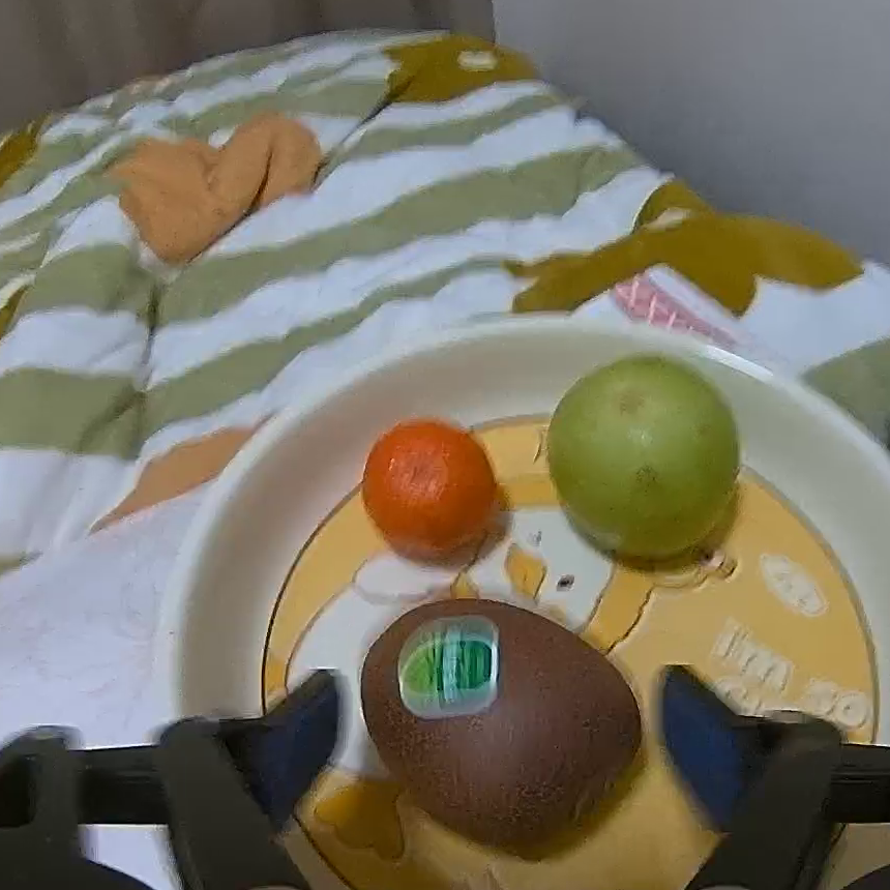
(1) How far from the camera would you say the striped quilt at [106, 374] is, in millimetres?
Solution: 515 millimetres, roughly.
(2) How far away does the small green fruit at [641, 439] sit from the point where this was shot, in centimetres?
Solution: 18.9 centimetres from the camera.
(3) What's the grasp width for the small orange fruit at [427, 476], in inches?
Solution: Somewhere near 1.4 inches.
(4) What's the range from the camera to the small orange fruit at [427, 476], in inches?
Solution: The camera is 7.9 inches from the small orange fruit at [427, 476].
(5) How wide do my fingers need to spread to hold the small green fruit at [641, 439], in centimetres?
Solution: I'd say 5.0 centimetres.
